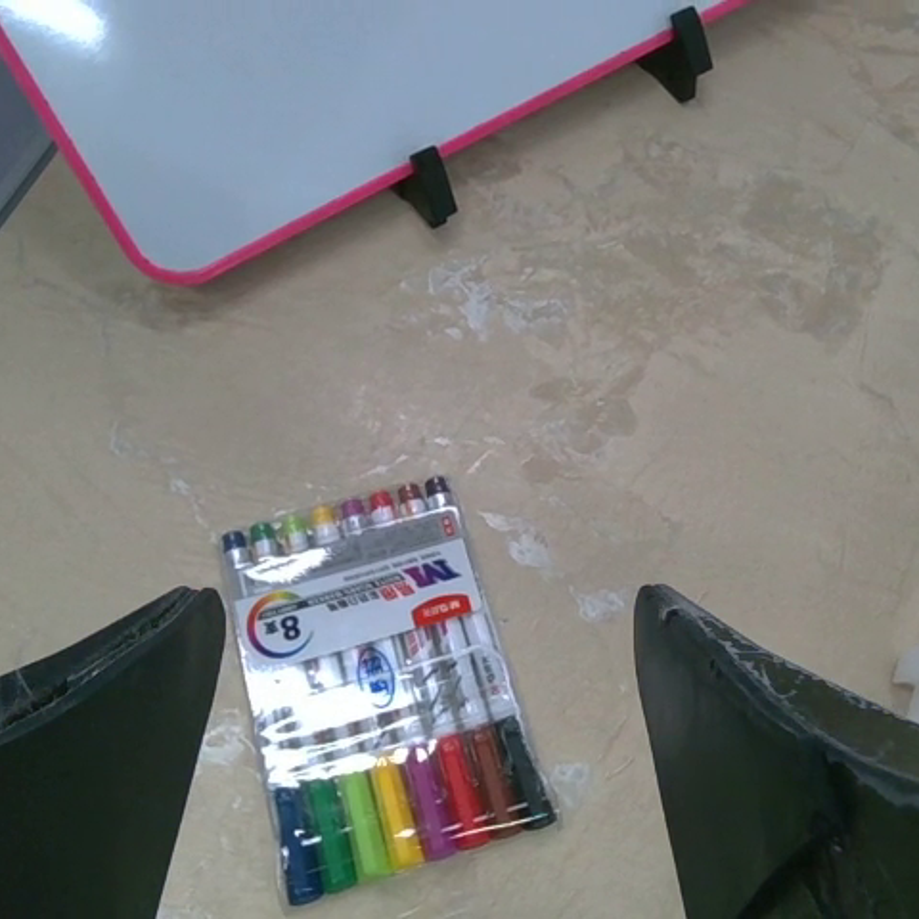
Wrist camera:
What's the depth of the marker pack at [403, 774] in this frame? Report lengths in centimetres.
30.0 centimeters

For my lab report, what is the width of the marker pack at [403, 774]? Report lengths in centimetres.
9.6 centimeters

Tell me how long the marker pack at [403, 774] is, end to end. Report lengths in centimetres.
14.0 centimeters

